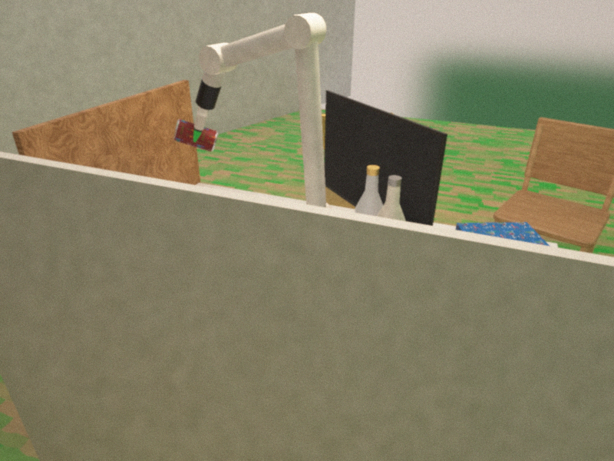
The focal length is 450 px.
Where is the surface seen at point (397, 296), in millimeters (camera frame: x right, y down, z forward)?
(117, 85, 582)

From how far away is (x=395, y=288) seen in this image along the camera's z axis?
57.8 centimetres

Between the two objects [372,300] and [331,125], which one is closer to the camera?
[372,300]

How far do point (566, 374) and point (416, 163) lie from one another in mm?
665

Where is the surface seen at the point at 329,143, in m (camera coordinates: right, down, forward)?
(0.074, -0.284, 1.461)

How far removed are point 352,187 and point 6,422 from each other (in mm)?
1541

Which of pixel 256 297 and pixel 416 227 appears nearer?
pixel 416 227

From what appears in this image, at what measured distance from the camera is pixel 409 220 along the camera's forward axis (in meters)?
1.190

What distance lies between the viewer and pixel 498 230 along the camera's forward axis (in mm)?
1331

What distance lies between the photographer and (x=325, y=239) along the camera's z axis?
1.912ft

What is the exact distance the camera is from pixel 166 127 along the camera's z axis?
1.522m

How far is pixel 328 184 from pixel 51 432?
3.515ft

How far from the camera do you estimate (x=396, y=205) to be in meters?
1.055

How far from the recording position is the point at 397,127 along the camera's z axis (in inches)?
45.14

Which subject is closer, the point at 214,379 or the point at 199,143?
the point at 214,379

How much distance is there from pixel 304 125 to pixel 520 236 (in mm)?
707

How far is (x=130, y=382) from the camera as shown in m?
0.917

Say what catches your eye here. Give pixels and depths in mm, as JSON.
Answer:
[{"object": "monitor", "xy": [384, 147], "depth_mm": 1214}, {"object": "can", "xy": [187, 136], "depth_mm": 1325}]
